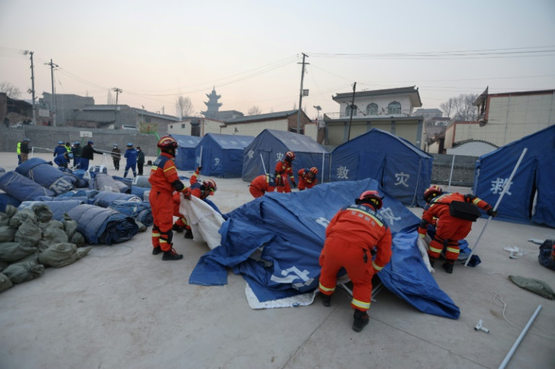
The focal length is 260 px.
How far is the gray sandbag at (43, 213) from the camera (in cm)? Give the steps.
Opposite edges: (33, 213), (52, 213)
Real size ~ 26.9 cm
Apparent size = 52 - 33 = 19 px
Distance = focal length * real size / apparent size = 260 * 26.9 / 19 = 368.1 cm
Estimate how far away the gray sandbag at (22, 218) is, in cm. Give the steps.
Opposite edges: (9, 219), (36, 219)
Real size ~ 35.8 cm
Apparent size = 36 - 9 = 27 px
Distance = focal length * real size / apparent size = 260 * 35.8 / 27 = 344.7 cm
